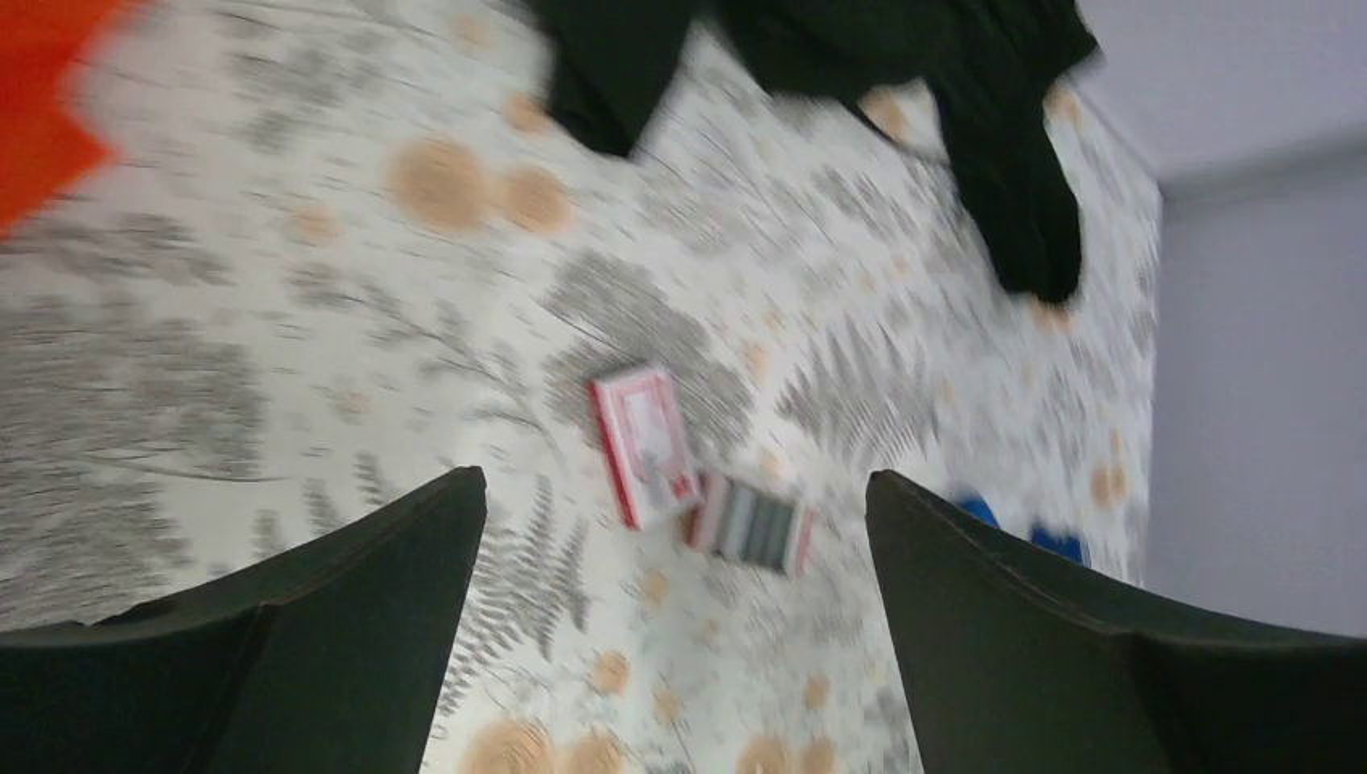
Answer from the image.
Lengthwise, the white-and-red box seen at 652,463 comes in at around 0.07 m.
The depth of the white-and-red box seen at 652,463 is 0.32 m.
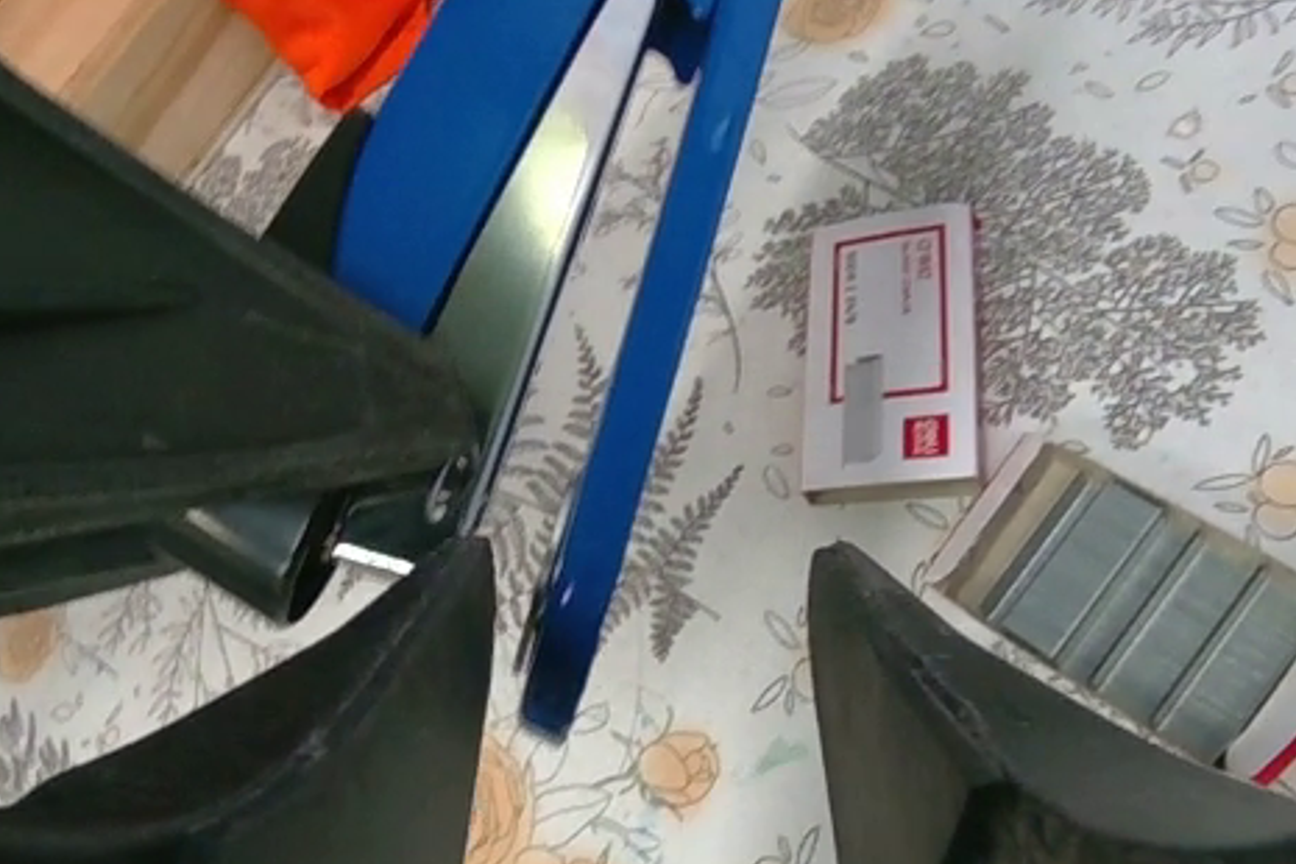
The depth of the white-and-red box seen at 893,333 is 0.27 m.
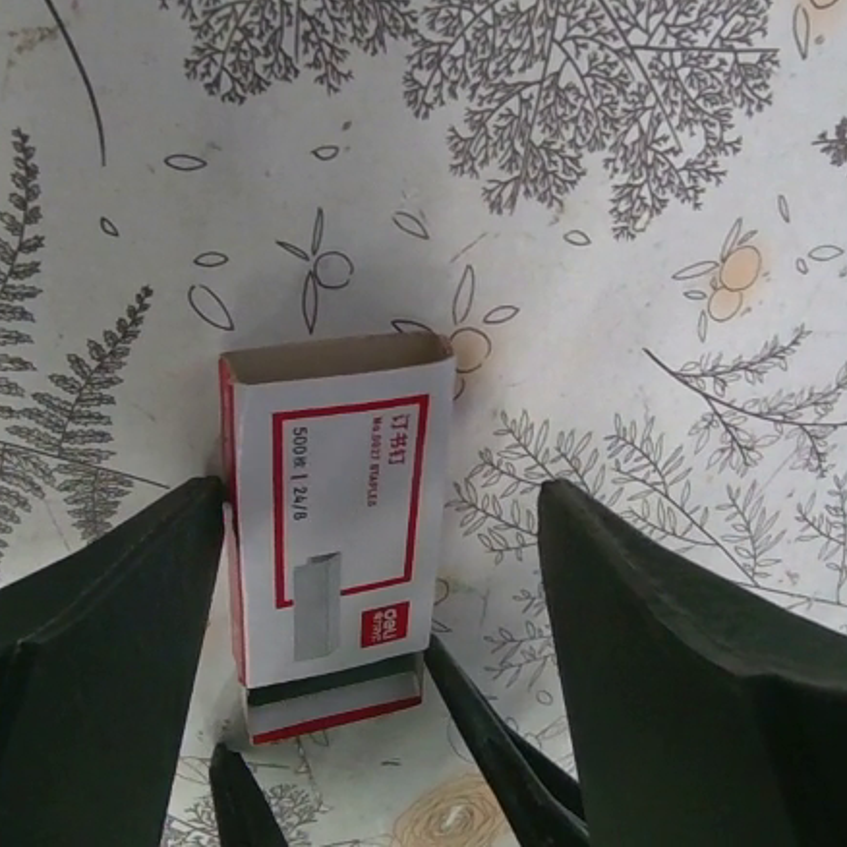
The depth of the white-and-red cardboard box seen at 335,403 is 0.14 m.
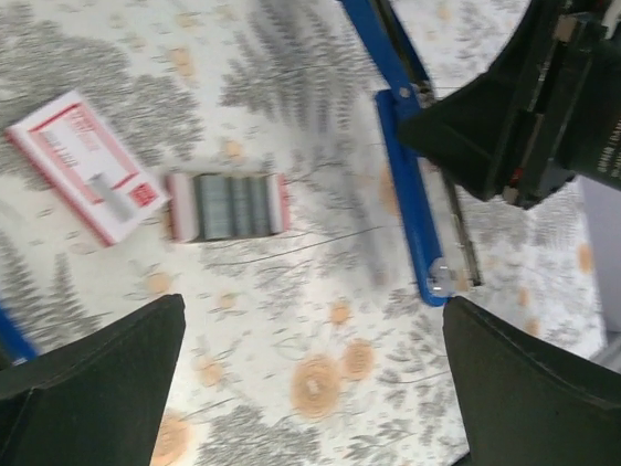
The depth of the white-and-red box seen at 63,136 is 0.22 m.
